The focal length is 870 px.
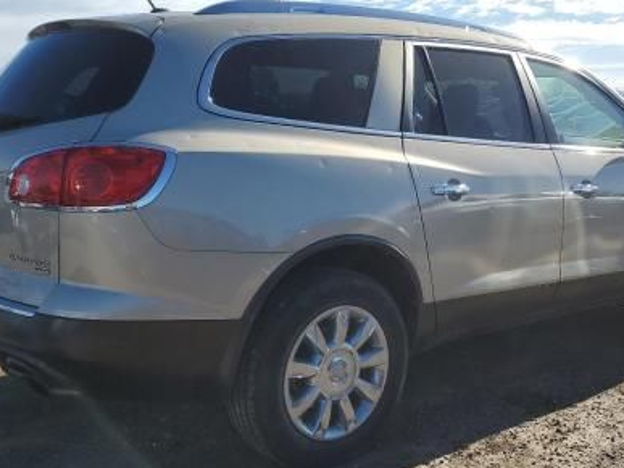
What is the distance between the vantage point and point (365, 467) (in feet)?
11.6

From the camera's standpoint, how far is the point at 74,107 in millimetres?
3192

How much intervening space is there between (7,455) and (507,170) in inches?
99.9

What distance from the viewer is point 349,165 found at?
343 centimetres

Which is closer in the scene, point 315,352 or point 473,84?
point 315,352

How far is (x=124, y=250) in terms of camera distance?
9.63 ft

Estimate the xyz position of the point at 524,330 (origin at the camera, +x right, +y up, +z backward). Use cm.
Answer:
(140, -63, -564)

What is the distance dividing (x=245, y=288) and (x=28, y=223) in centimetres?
80

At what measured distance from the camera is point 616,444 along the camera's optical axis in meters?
3.75

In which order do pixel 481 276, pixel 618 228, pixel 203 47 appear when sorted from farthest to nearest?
pixel 618 228
pixel 481 276
pixel 203 47

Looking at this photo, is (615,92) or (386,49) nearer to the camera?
(386,49)

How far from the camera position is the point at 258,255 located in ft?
10.3

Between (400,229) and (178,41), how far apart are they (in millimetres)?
1151

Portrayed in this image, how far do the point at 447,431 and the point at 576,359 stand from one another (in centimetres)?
142

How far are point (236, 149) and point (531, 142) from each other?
5.93 feet

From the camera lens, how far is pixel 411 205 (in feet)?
11.8

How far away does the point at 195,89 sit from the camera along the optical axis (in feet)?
10.5

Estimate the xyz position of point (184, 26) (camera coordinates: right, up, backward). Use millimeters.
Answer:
(-483, 787, -3330)

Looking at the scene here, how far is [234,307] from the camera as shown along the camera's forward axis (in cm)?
312

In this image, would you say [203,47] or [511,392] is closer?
[203,47]

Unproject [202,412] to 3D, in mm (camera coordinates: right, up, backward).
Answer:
(-520, -848, -4141)

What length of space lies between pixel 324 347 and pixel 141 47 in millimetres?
1336

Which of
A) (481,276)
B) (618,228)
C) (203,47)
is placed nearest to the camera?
(203,47)
